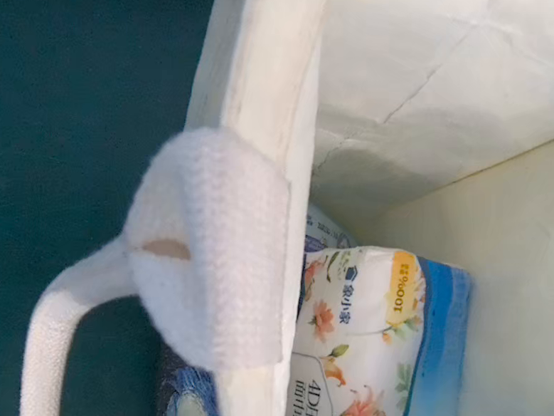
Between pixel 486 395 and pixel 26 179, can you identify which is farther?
pixel 26 179

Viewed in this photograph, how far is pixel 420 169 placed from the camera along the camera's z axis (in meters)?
0.259

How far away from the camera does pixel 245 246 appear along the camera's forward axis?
0.238ft

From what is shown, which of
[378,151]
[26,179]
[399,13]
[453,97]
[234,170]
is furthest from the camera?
[26,179]

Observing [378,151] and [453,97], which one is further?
[378,151]

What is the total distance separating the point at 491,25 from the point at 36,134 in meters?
0.278

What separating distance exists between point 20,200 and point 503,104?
11.16 inches

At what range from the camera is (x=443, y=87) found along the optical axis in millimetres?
190

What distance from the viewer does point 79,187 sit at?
0.325 meters

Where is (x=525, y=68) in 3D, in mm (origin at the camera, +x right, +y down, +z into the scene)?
(86, -44, 173)

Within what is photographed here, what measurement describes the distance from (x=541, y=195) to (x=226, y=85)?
19.1 centimetres

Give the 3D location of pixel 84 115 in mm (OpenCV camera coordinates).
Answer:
(-130, -57, 332)

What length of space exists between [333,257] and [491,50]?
0.098 metres

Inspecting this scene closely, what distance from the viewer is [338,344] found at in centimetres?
20.9

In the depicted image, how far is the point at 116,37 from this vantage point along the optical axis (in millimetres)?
346

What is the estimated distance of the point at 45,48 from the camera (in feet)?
1.079

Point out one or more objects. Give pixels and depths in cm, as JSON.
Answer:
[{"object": "tissue pack", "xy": [354, 414], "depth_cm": 20.4}]

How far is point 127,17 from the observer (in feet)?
1.148
